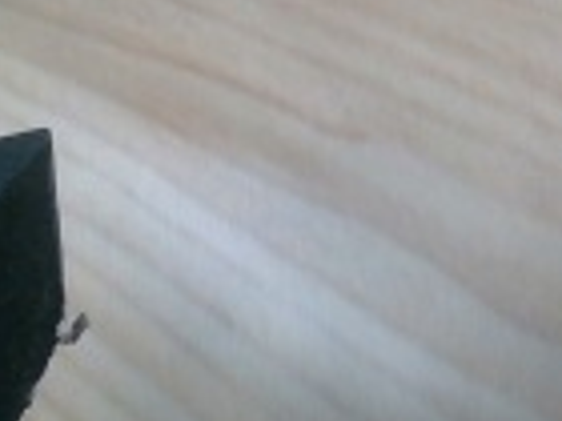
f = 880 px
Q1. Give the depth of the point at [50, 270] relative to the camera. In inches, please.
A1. It's 3.5 inches away.

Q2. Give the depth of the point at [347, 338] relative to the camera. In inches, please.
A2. It's 5.5 inches away.

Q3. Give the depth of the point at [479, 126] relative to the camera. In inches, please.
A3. It's 6.3 inches away.

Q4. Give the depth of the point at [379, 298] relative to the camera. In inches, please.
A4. It's 5.7 inches away.

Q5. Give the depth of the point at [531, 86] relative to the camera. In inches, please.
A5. It's 6.5 inches away.

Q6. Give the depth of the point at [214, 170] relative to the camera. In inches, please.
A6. It's 6.3 inches away.

